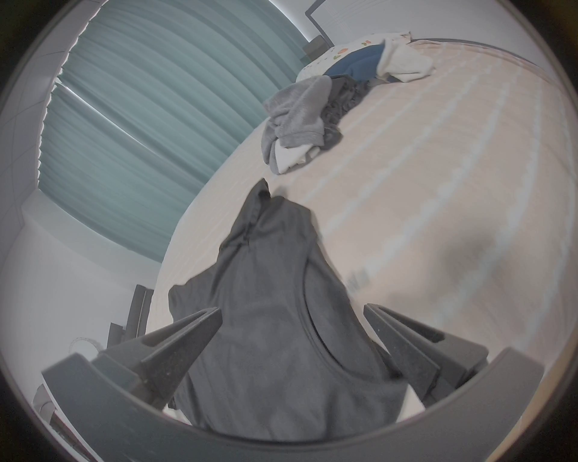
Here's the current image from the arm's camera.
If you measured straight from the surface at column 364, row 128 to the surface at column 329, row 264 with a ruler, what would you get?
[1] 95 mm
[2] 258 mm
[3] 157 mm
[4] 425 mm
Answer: [2]
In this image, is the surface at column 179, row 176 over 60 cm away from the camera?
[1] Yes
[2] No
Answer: [1]
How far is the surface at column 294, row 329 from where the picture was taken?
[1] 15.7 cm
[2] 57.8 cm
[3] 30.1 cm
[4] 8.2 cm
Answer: [1]
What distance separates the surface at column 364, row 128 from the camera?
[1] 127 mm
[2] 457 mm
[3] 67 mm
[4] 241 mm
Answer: [4]
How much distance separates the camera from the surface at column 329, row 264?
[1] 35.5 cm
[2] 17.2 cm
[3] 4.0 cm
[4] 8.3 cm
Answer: [2]
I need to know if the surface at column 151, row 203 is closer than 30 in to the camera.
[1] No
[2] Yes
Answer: [1]
